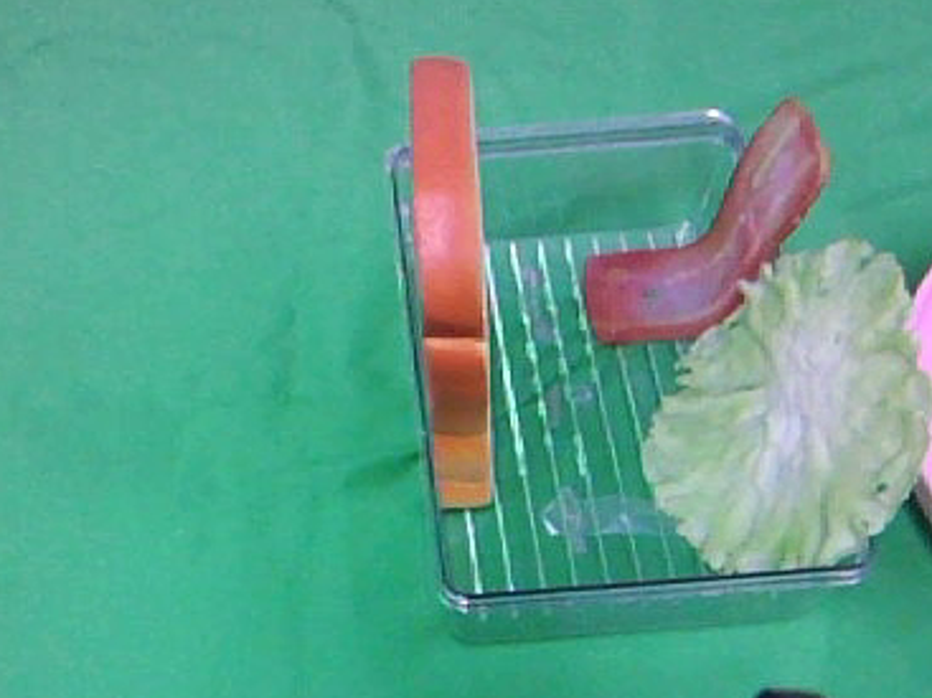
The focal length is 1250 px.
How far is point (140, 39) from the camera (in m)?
0.58
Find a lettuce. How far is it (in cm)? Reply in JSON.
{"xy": [785, 450], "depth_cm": 42.2}
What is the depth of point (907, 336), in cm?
37.7
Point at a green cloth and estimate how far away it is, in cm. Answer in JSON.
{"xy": [1, 397], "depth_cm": 47.8}
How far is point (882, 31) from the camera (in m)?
0.57
